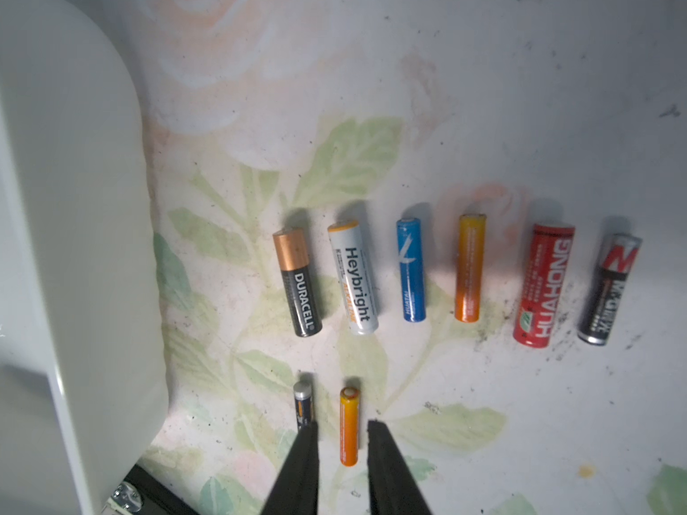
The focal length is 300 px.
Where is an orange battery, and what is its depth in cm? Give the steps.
Location: (348, 431)
Opposite edges: (347, 466), (350, 387)
Span in pixels = √((350 - 347)² + (466 - 387)²) = 79 px
Physical span ≈ 4.5 cm
Depth = focal length · physical span / span in pixels = 300 · 4.5 / 79 = 17.1 cm
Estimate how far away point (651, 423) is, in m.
0.139
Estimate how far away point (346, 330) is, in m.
0.154
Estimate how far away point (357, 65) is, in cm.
11.9
